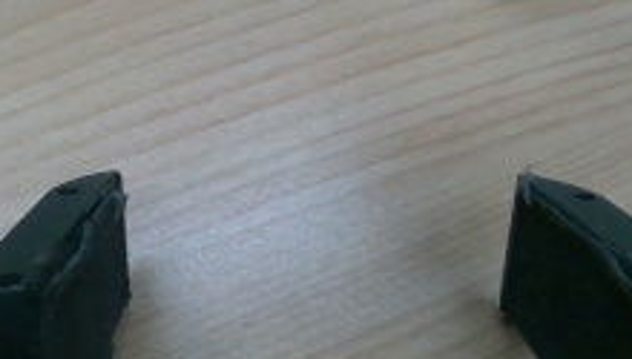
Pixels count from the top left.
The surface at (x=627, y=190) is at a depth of 12.6 cm.
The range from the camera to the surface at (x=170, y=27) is 13.4 cm.
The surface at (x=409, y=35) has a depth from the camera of 14.0 cm.
